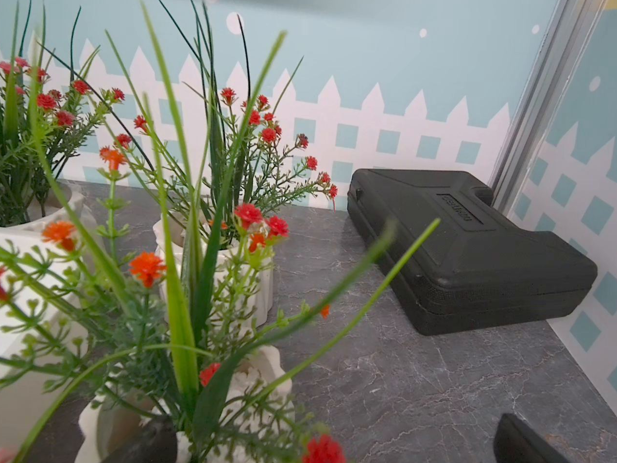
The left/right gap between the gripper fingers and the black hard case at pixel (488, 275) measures five inches right.
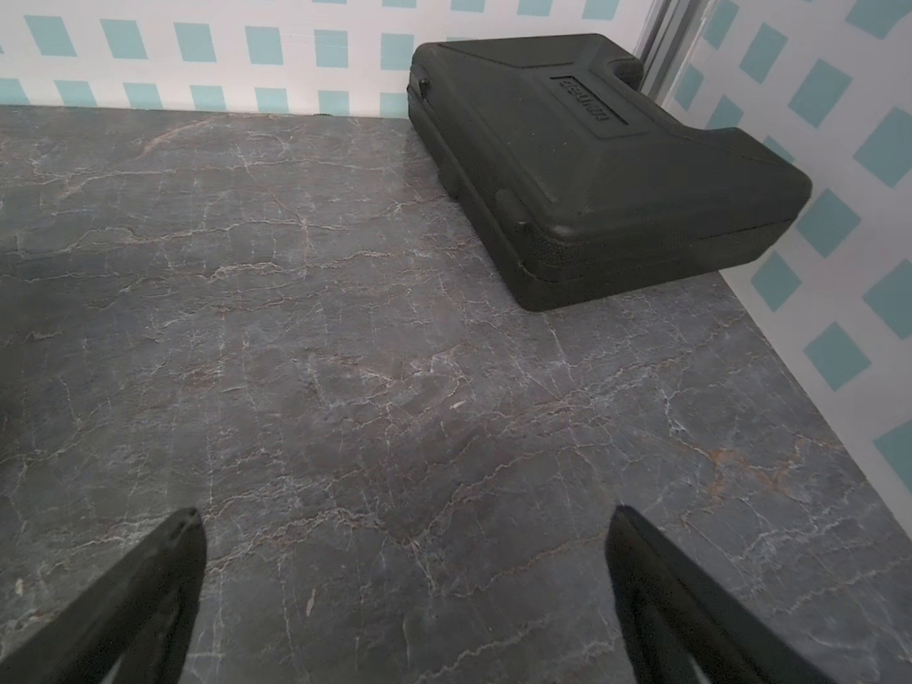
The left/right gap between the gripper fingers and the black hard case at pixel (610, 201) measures four inches right.
